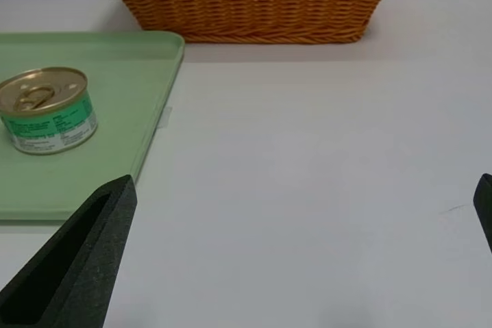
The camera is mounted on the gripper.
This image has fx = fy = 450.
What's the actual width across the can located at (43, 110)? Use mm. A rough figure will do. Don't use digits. fifty-eight millimetres
